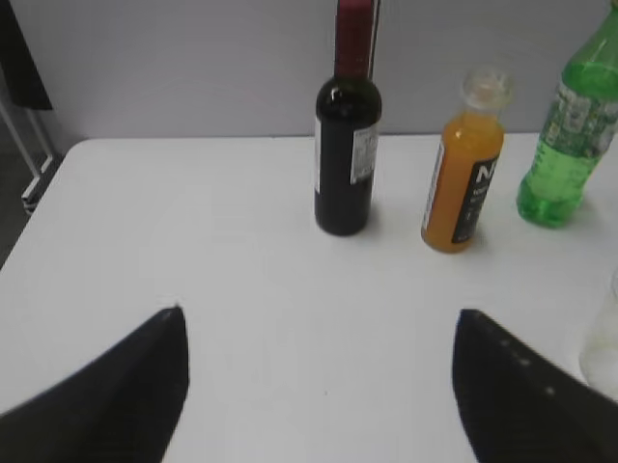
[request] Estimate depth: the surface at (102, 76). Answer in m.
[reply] 0.589m
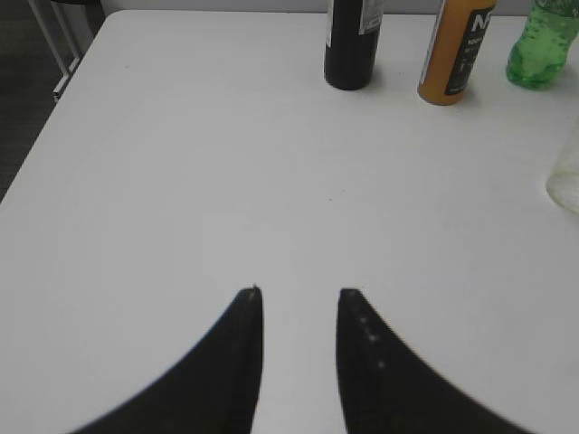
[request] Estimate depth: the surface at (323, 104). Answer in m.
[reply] 0.533m
